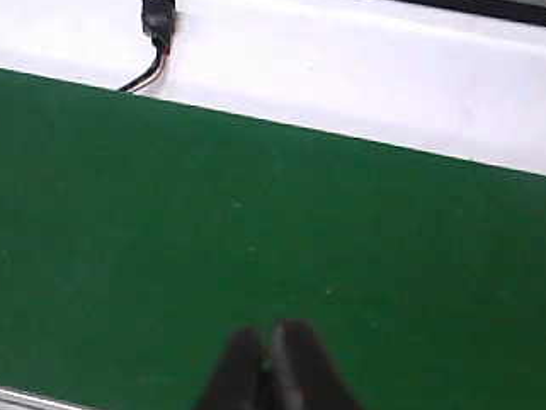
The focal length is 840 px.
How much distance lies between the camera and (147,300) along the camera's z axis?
0.329m

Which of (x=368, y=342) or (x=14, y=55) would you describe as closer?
(x=368, y=342)

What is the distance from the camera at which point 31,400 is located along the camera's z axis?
0.308 m

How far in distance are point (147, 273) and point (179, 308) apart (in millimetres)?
21

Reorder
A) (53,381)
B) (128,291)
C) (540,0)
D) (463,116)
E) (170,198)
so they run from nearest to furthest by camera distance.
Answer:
(53,381), (128,291), (170,198), (463,116), (540,0)

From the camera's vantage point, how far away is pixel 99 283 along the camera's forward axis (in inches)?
13.10

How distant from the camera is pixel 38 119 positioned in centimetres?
37.8

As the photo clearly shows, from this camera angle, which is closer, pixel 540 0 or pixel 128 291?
pixel 128 291

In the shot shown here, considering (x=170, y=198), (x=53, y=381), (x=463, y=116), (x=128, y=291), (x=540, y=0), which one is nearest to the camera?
(x=53, y=381)

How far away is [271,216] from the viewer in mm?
351

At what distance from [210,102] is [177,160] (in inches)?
4.66

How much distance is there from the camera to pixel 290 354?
102mm

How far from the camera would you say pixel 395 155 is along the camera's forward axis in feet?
1.214

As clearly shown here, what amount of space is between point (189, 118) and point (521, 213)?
15.1cm

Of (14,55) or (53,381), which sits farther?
(14,55)

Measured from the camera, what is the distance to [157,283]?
0.333 m

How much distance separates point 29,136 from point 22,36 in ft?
0.515

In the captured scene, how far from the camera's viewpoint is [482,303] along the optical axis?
33.1 centimetres

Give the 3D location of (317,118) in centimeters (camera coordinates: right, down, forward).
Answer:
(2.5, -4.9, 47.3)

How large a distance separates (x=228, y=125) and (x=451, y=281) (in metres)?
0.121

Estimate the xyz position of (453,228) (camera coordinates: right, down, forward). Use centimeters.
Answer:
(7.5, 1.0, 34.9)

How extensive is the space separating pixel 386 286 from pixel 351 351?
32mm

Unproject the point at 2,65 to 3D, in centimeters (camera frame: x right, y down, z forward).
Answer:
(-16.0, -8.2, 49.2)
